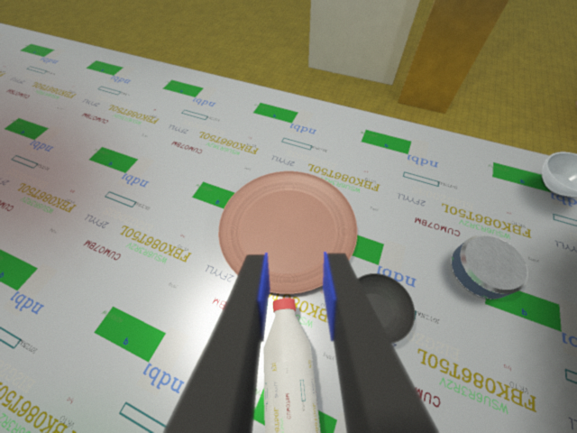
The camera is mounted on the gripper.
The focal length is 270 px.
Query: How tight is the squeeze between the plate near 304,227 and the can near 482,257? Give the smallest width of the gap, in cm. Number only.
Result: 14.1
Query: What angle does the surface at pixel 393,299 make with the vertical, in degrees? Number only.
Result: 51
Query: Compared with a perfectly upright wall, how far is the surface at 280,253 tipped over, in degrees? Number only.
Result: 90
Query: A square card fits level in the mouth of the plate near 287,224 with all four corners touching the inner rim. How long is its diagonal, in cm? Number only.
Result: 21.5
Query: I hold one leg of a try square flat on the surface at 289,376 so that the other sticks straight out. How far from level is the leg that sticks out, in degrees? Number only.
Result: 87
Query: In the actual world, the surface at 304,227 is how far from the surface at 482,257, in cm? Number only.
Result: 25.2
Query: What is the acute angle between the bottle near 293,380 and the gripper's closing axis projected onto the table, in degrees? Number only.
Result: 86
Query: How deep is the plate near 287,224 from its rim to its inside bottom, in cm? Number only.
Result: 1.3
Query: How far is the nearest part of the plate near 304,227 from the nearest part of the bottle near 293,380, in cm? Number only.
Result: 1.2
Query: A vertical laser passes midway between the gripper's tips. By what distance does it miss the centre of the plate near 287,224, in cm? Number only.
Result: 17.1
